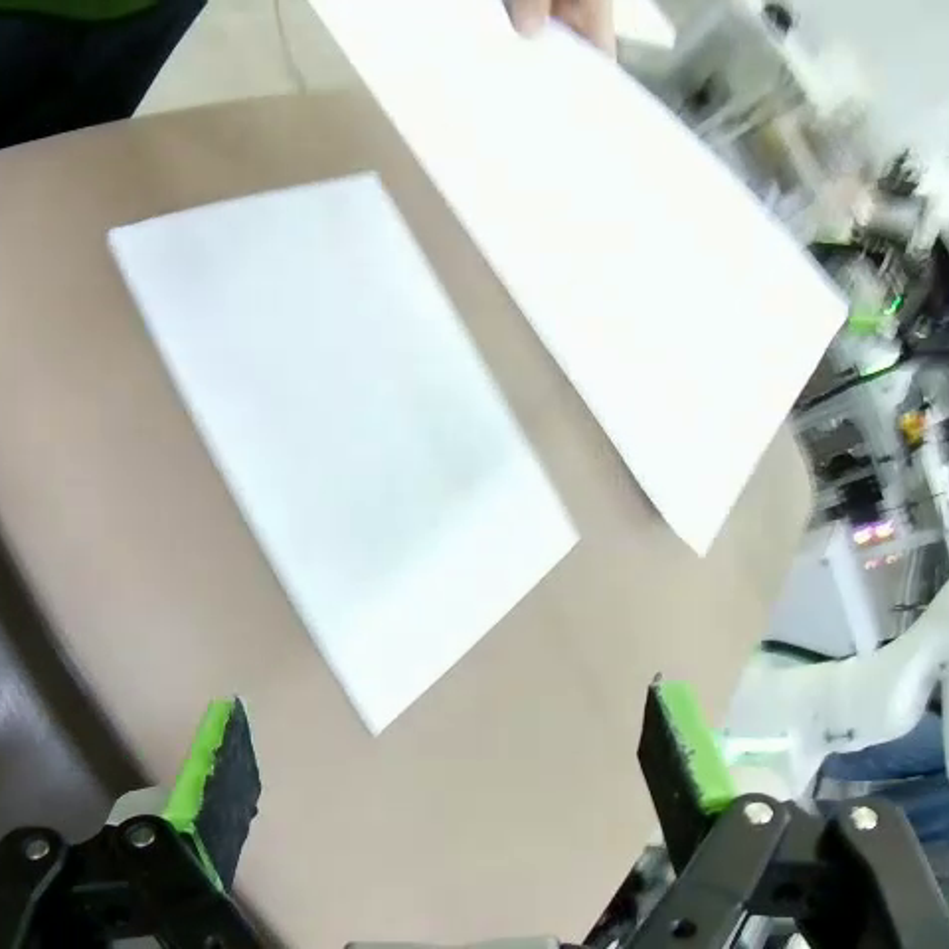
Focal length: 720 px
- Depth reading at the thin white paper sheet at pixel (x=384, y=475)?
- ~16.2 inches
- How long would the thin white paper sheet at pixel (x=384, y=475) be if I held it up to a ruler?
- ~11.9 inches
